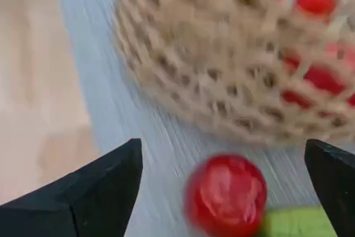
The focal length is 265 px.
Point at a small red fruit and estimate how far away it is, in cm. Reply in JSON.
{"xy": [226, 196], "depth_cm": 17.0}
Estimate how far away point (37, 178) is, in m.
0.209
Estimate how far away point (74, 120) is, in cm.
23.6
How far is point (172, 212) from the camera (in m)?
0.211
